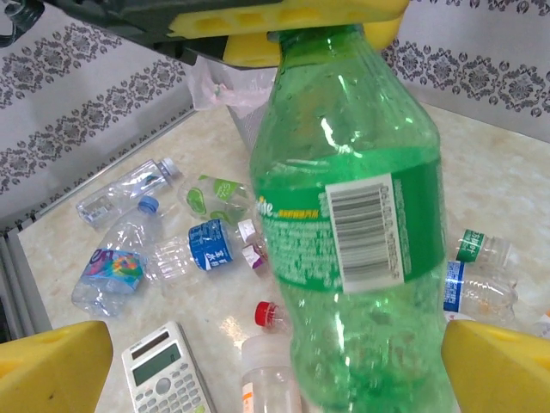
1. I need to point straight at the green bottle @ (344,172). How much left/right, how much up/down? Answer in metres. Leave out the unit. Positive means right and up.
0.017, 0.043
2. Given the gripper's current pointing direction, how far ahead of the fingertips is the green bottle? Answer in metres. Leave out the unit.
0.015
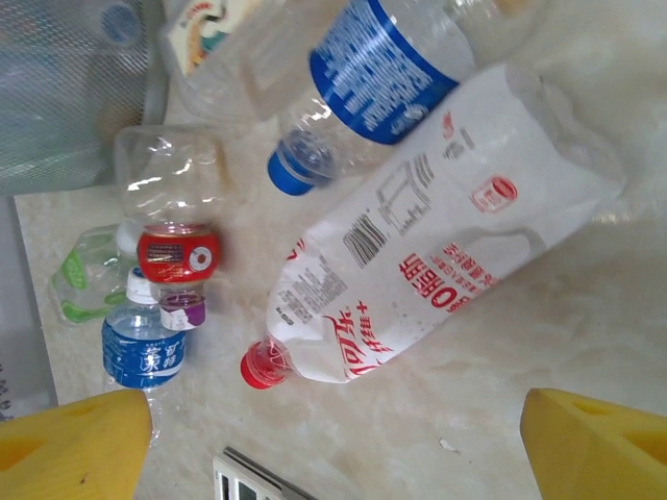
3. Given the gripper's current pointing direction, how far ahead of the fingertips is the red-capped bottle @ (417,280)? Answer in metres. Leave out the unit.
0.082
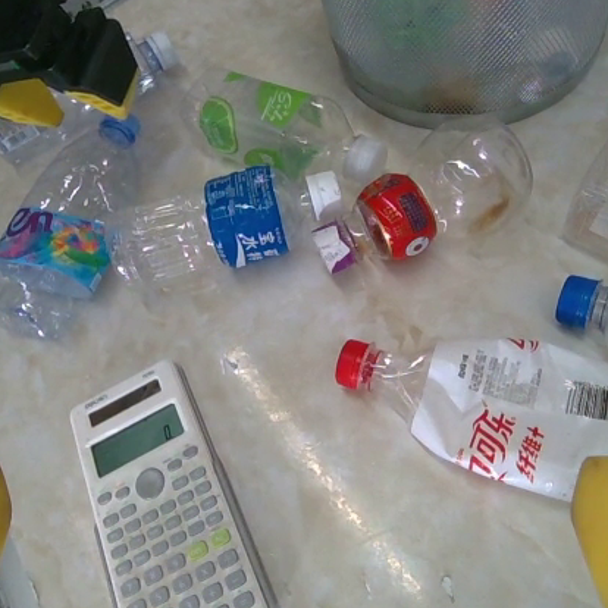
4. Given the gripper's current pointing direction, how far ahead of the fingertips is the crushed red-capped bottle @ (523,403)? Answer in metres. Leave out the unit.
0.180
